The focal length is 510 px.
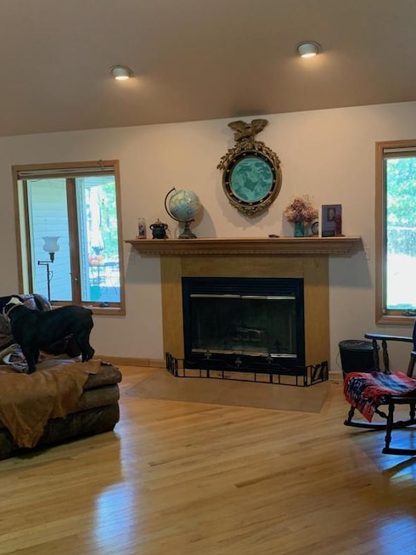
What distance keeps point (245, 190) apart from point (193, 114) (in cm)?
88

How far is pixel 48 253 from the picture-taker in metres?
5.70

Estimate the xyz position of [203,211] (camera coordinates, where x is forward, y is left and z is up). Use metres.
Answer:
(5.03, 0.05, 0.65)

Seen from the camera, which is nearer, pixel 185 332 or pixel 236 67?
pixel 236 67

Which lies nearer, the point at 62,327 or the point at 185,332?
the point at 62,327

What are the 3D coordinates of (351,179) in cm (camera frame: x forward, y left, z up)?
(457, -130, 88)

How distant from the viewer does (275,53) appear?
12.7ft

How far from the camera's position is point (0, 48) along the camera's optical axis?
4028 millimetres

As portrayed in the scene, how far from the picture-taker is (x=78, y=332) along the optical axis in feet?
12.6

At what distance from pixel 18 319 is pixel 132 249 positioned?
6.03 feet

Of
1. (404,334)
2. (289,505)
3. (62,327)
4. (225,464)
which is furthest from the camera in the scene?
(404,334)

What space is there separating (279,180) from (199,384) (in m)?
2.03

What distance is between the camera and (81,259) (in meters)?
5.61

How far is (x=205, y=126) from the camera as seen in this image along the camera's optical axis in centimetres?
494

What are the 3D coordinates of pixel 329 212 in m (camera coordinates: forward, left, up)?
(4.56, -1.10, 0.58)

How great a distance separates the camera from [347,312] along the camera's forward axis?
4.69 meters

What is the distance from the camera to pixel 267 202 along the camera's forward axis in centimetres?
478

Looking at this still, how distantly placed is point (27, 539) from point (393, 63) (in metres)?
3.93

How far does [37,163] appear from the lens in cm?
551

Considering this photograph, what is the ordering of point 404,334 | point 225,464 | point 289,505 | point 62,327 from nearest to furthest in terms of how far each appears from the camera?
point 289,505, point 225,464, point 62,327, point 404,334

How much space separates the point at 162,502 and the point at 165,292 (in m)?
2.73

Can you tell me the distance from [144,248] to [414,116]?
2.75m

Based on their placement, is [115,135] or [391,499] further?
[115,135]
